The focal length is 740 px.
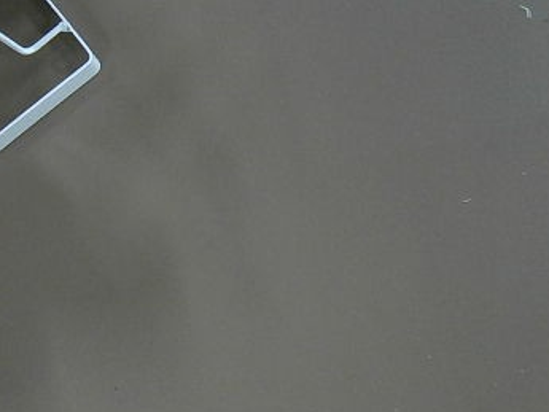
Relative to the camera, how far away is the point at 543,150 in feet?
1.265

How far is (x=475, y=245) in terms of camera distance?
382 mm

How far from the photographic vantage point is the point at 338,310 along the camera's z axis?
383 millimetres

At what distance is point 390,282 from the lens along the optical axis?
383 millimetres

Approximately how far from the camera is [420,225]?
38.6 centimetres

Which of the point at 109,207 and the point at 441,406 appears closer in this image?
the point at 441,406

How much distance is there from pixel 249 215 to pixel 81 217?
0.092 m

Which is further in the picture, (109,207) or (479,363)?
(109,207)

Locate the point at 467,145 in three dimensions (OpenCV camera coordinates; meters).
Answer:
(0.101, -0.032, 0.390)

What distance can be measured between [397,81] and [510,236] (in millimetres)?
100

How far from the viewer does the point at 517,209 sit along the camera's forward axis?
0.382m

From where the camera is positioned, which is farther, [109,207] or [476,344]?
[109,207]

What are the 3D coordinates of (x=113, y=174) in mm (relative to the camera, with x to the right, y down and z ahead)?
(-88, -17, 405)

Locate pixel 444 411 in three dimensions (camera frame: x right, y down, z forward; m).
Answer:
(0.086, 0.104, 0.371)

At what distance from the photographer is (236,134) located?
0.402 m

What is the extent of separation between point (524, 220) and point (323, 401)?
0.139 metres

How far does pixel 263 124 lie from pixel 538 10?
0.158m

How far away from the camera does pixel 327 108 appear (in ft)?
1.310

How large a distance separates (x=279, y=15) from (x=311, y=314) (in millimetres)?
164

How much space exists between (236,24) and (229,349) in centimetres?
17.7

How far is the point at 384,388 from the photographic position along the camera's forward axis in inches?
14.76
